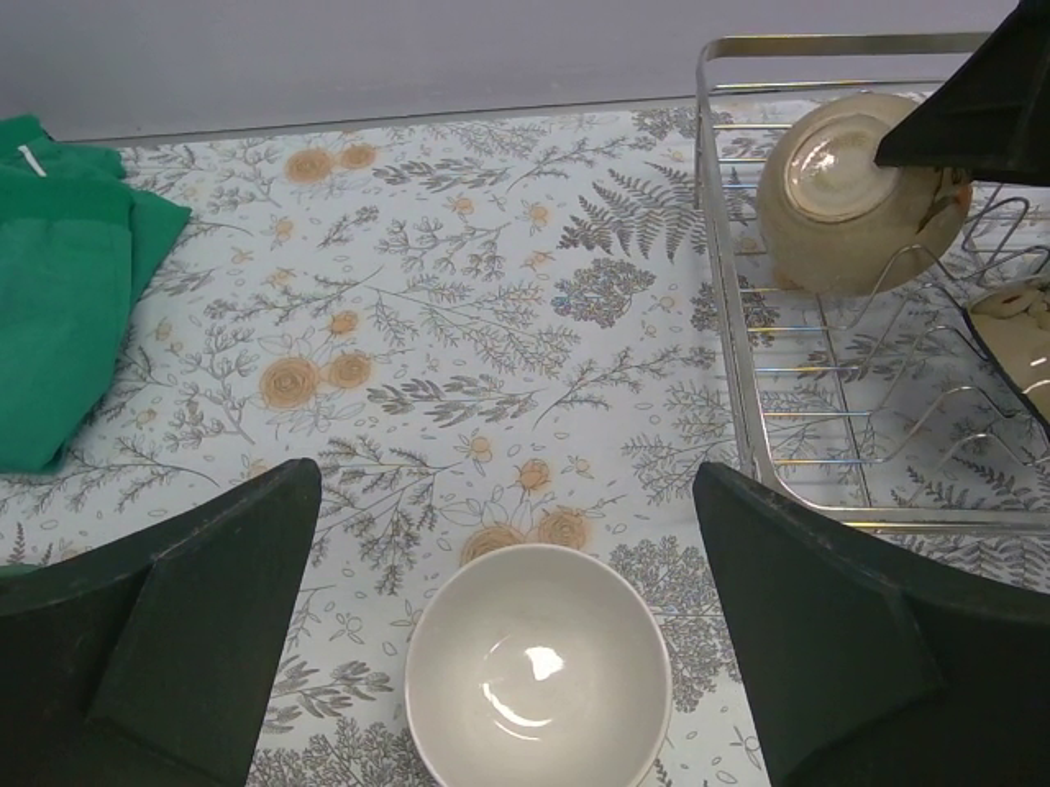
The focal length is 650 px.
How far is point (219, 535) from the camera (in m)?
0.100
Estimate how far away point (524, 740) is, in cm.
32.3
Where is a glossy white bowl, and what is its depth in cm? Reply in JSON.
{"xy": [537, 673], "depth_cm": 33.6}
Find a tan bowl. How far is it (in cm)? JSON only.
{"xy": [837, 213], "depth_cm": 34.4}
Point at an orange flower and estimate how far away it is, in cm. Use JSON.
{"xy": [289, 381], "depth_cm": 42.7}
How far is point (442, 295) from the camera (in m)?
0.453
